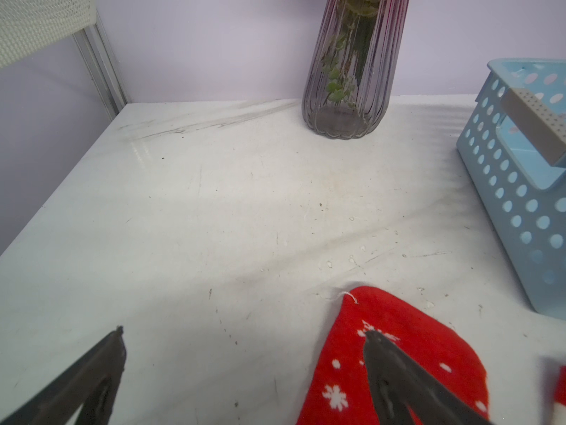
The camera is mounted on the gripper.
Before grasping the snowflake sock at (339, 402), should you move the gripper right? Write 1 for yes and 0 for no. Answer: 1
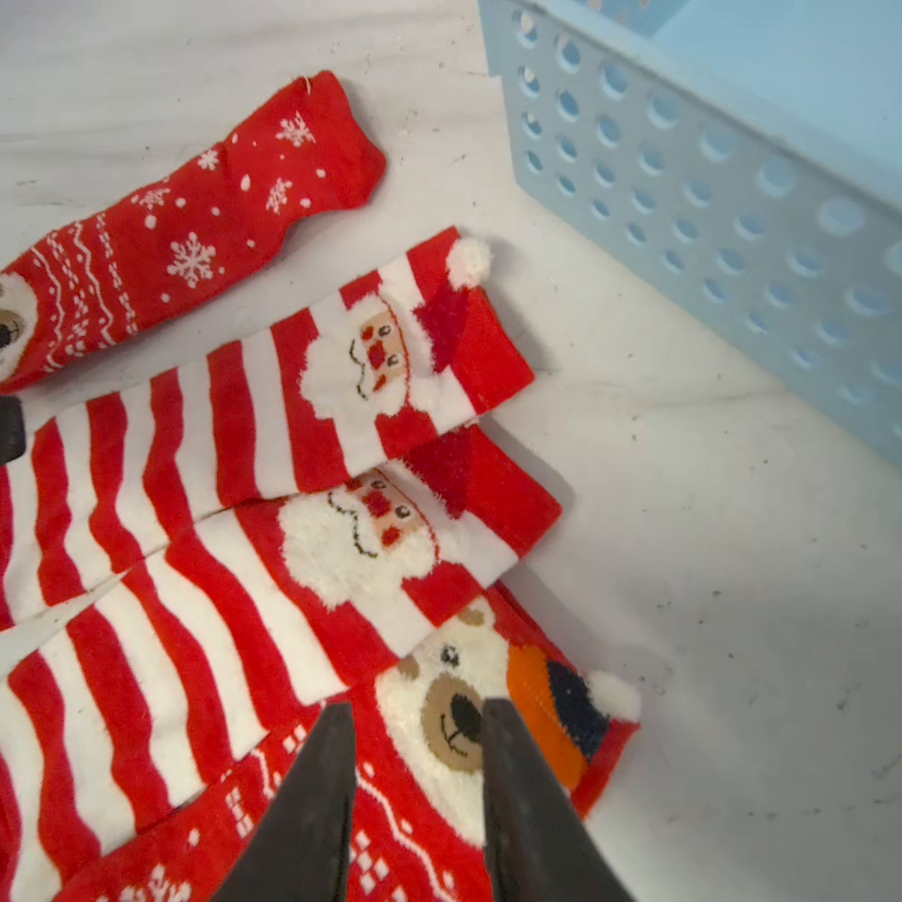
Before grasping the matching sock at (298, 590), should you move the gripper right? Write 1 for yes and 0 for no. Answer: 0
